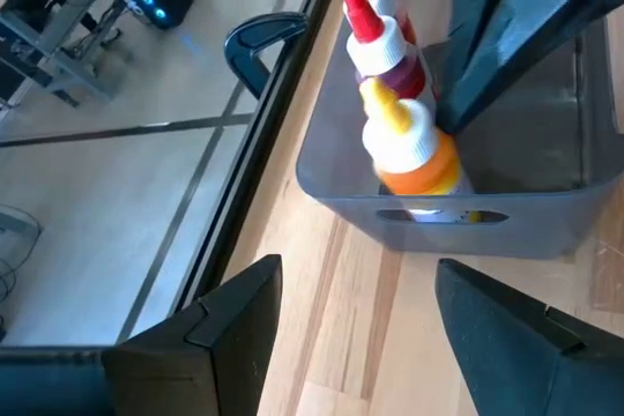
the orange-capped bottle at [411, 149] vertical displacement from gripper boresight, wrist camera	up: 2.8 cm
gripper advance to level with the orange-capped bottle at [411, 149]	4.9 cm
L/R offset from the jaws to the orange-capped bottle at [411, 149]	right: 2.0 cm
